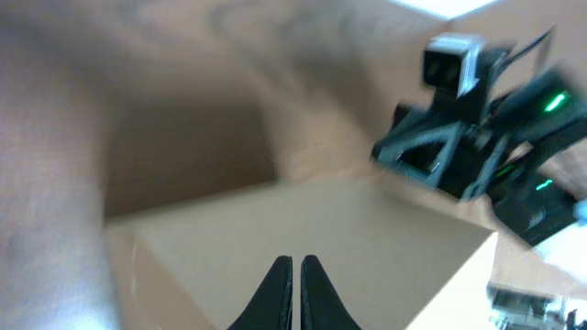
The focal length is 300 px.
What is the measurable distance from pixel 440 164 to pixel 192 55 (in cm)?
25.9

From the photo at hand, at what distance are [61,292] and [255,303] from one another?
0.234m

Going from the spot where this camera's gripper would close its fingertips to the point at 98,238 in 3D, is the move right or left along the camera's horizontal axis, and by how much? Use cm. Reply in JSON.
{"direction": "left", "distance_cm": 15.6}

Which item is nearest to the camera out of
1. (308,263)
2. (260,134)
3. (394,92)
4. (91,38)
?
(308,263)

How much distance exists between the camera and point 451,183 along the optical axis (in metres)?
0.265

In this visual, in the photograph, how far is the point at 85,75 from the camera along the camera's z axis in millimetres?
236

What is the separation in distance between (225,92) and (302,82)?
0.394 ft

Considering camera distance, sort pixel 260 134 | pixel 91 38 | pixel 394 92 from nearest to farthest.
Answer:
pixel 91 38, pixel 260 134, pixel 394 92

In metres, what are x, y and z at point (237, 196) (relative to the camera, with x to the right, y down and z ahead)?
(-0.061, 0.032, 0.309)

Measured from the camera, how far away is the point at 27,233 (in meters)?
0.207

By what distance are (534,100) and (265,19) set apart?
29.6cm

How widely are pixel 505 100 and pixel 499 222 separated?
12.4 centimetres

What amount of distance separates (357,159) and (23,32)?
0.401m

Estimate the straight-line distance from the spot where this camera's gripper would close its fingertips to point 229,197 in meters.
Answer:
0.227

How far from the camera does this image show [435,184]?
26.8 centimetres

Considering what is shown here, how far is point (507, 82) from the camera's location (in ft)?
2.409

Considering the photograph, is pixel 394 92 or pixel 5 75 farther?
pixel 394 92

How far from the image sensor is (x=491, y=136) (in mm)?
252

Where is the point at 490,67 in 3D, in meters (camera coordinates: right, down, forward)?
(0.155, -0.079, 0.236)

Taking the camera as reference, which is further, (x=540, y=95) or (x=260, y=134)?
(x=260, y=134)

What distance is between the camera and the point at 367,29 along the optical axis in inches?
20.28

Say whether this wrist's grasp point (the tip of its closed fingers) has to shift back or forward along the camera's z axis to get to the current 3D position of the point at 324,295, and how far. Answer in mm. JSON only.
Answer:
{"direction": "back", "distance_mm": 28}

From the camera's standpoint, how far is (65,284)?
0.219 metres

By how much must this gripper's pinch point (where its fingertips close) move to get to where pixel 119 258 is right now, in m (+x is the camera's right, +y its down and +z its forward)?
(-0.137, 0.039, 0.137)

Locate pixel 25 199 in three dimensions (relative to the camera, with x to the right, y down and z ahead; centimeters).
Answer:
(-19.1, 2.4, 20.7)

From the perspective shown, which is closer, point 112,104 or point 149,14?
point 112,104

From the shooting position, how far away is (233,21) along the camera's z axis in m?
0.333
